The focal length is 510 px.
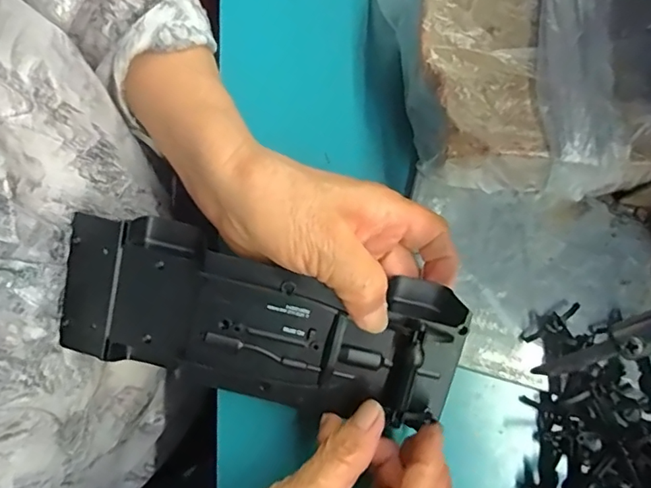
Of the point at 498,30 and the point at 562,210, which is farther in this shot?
the point at 562,210

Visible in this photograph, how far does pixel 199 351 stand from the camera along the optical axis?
0.254 meters

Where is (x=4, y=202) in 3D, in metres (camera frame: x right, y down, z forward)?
(-0.130, -0.017, 0.208)

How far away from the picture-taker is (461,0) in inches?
10.27

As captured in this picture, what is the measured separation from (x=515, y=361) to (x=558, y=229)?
0.081 m

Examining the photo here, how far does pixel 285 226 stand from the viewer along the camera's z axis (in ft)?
0.735

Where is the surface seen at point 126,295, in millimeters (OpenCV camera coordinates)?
(-99, 26, 257)

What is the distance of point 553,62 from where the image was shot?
248 mm

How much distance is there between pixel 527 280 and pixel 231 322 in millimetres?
167

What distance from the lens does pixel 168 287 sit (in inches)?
9.89

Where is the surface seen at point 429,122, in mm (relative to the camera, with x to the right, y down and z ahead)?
(55, -64, 269)

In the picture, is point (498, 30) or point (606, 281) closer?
point (498, 30)

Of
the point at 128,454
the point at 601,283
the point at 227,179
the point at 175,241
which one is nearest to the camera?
the point at 227,179

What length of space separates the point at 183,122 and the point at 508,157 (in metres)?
0.163

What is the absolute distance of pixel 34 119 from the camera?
23.1 centimetres

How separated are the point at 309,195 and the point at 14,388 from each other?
0.151 meters

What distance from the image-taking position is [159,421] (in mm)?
385

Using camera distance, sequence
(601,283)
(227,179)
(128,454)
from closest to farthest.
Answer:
(227,179), (601,283), (128,454)

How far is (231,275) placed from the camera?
24.3 cm

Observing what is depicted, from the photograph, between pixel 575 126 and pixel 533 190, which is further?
pixel 533 190

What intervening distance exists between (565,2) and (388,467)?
24.3 centimetres

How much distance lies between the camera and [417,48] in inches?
10.46

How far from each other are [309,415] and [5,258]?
156mm
